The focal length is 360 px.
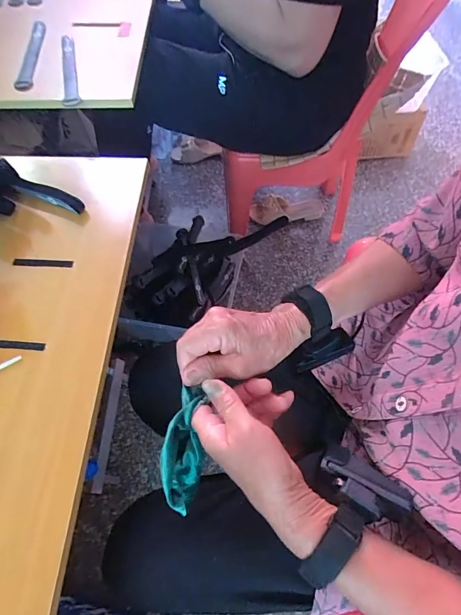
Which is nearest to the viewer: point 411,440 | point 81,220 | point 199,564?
point 411,440

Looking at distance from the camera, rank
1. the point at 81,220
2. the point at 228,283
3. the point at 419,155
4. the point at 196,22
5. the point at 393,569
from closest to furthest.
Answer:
the point at 393,569 < the point at 81,220 < the point at 196,22 < the point at 228,283 < the point at 419,155

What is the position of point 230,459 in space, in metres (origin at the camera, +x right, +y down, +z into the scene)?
(0.000, 0.125, 0.289)

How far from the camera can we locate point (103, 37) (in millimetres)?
678

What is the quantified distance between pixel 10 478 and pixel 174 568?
18.5cm

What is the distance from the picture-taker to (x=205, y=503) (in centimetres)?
39.6

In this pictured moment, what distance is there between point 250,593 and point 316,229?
3.140 feet

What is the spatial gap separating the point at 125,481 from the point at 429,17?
1.024 m

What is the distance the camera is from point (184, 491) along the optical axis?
0.348m

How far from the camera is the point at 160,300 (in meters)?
0.840

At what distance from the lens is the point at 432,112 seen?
140.4 centimetres

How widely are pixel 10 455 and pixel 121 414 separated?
0.512 meters

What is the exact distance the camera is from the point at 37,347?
0.406 m

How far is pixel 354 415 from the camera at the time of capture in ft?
1.218

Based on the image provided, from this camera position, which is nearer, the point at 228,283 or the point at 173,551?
the point at 173,551

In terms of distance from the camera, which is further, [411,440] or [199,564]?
[199,564]

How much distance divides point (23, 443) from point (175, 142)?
113.0 cm

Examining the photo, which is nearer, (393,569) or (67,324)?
(393,569)

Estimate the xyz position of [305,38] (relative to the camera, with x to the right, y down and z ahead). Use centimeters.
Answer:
(11.1, -39.4, 55.3)

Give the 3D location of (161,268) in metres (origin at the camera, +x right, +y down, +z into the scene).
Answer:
(-0.155, -0.086, 0.828)

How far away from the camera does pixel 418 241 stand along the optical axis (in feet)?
1.210

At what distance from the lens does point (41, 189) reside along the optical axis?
0.501m

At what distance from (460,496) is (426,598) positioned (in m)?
0.075
